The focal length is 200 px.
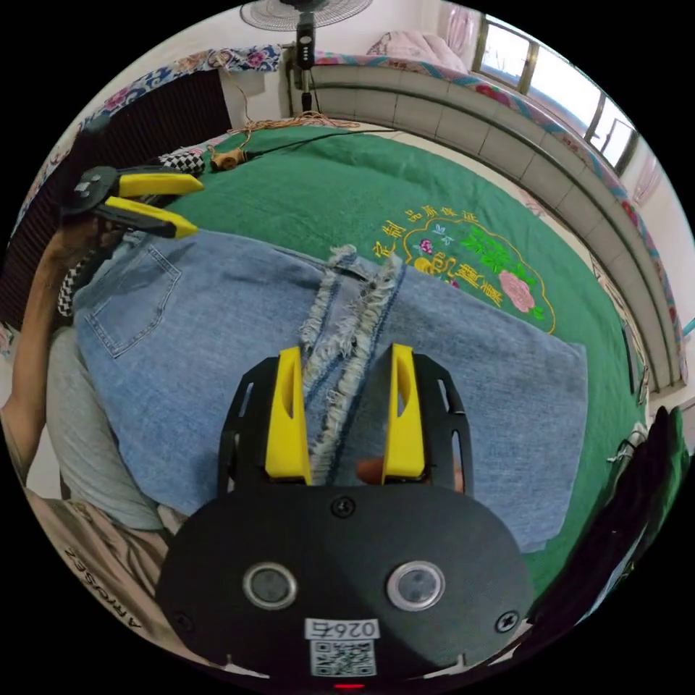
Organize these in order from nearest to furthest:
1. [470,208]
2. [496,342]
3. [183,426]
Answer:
[183,426]
[496,342]
[470,208]

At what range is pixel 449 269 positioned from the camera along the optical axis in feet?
0.977

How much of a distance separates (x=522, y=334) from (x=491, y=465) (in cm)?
19.8

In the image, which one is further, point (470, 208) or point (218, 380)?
point (470, 208)

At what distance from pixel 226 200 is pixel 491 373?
60.9cm

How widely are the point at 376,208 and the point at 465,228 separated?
0.615 feet

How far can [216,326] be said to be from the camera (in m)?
0.222

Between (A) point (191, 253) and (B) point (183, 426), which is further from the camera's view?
(A) point (191, 253)

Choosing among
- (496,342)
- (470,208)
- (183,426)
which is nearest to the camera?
(183,426)

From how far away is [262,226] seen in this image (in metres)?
0.302

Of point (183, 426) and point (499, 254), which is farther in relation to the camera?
point (499, 254)

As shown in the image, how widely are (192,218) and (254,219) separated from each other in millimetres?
186

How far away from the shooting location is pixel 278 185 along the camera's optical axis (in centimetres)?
35.6

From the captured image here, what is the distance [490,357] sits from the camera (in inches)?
9.32

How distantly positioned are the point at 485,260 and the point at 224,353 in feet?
1.476

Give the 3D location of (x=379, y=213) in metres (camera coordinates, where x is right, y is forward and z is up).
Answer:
(0.057, 0.332, 0.264)

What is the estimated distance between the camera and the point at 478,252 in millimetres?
315

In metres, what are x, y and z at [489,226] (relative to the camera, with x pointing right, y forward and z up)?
(0.318, 0.345, 0.288)

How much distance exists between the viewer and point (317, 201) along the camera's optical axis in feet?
1.097

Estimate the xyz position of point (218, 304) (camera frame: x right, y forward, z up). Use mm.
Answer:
(-173, 231, 64)

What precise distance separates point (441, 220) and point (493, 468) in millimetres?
437

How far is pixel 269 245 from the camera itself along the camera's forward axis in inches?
10.95

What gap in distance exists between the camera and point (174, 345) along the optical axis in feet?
0.674
